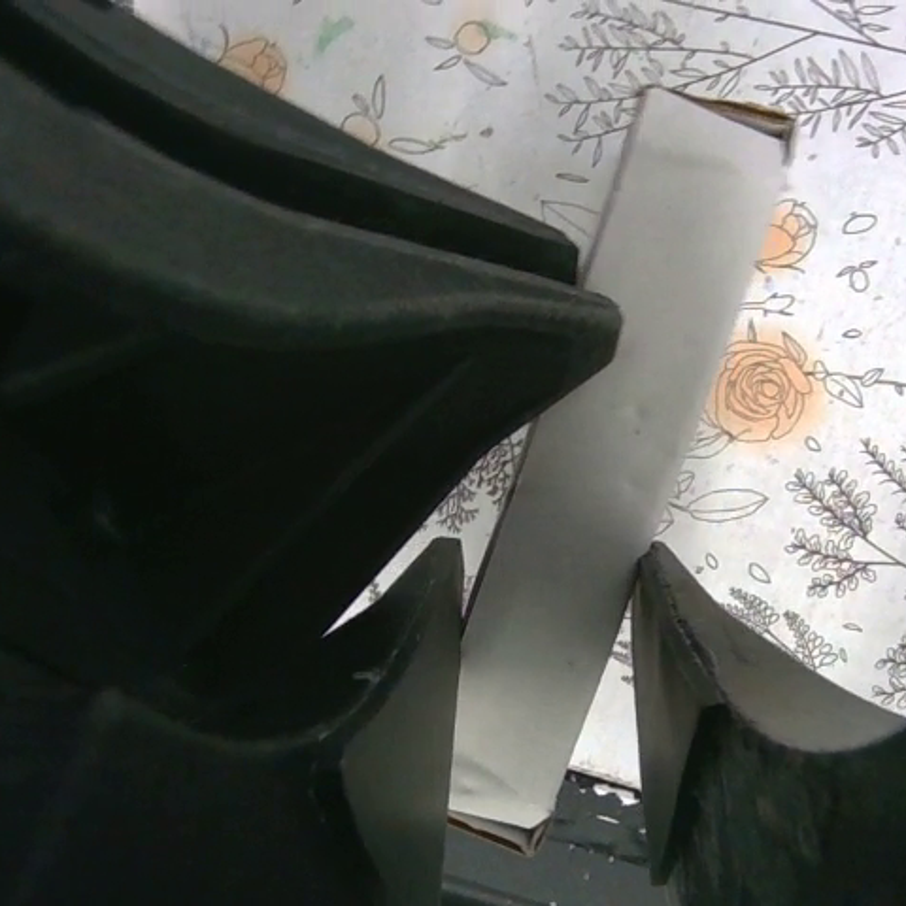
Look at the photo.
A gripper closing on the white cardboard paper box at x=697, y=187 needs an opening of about 0.025 m.
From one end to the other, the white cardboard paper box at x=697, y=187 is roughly 0.128 m.
